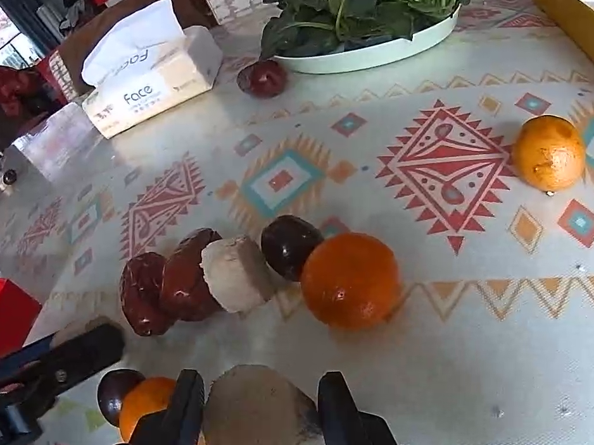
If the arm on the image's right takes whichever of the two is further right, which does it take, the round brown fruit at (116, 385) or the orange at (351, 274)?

the orange

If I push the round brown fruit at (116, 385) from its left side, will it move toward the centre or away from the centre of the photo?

toward the centre

